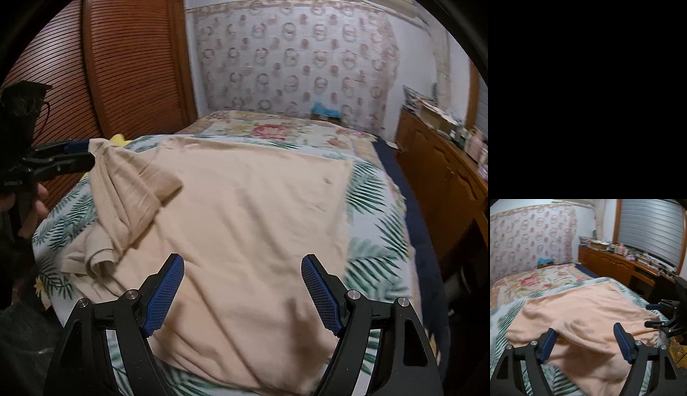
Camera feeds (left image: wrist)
From the camera, point <300, 85> is more distant than point <383, 153> by 68.1 cm.
The extra depth of point <364, 141> over point <389, 167> is 22.9 cm.
Measured from the camera, the closer of point <281, 70> and point <275, 134> is point <275, 134>.
From the look of it, point <166, 102> is 108.3 cm from the camera.
